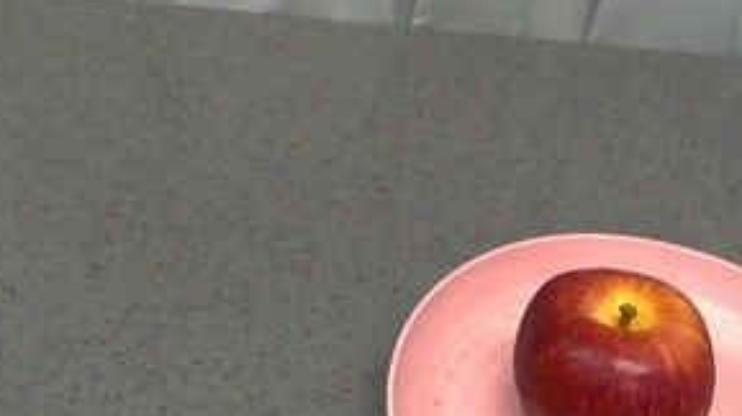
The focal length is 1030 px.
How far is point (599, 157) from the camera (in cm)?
62.5
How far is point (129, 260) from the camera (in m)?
0.521
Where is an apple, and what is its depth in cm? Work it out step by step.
Pixel: (614, 355)
Edges: (514, 376), (715, 376)
Apparent size = 715 - 514 = 201 px
Real size ≈ 7.5 cm
Distance = focal length × real size / apparent size = 1030 × 7.5 / 201 = 38.4 cm
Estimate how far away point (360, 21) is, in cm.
75.0
